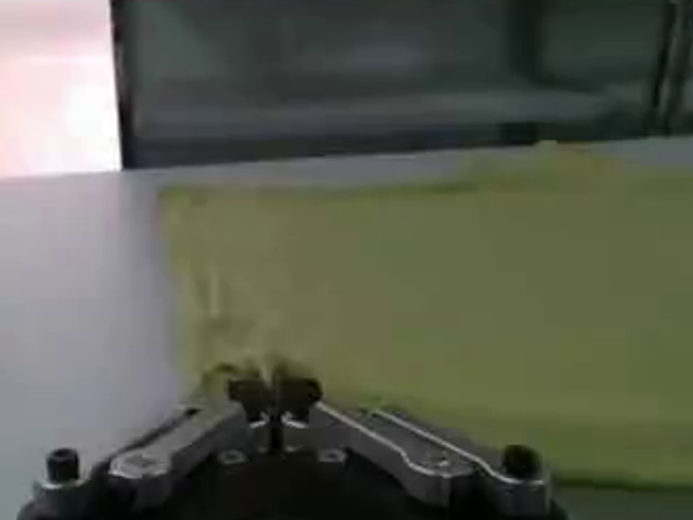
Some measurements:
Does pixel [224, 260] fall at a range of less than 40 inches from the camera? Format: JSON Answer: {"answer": true}
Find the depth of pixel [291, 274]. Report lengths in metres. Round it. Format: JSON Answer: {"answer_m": 0.43}
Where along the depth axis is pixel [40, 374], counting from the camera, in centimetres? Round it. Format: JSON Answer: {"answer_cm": 31}
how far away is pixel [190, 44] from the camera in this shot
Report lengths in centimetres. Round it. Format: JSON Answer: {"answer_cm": 146}
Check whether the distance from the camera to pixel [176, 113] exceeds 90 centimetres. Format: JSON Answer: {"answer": true}
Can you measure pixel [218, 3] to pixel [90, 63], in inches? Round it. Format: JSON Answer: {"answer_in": 15}
